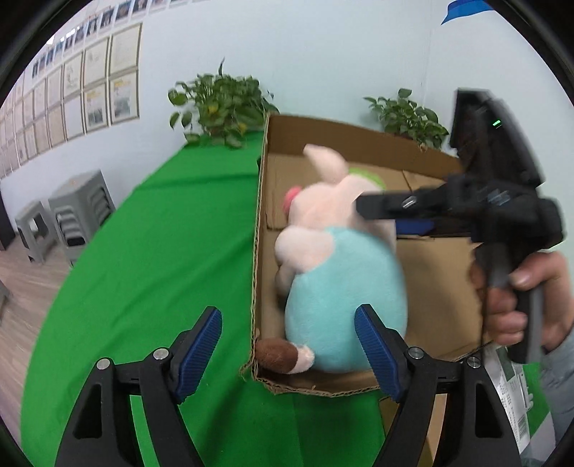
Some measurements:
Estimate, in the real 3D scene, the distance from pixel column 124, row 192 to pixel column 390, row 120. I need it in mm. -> About 1730 mm
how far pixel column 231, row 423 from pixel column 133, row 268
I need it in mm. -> About 197 mm
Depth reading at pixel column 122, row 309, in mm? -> About 172 mm
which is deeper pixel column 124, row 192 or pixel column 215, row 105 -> Pixel column 124, row 192
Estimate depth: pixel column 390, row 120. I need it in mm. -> About 934 mm
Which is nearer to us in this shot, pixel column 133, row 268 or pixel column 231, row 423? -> Pixel column 231, row 423
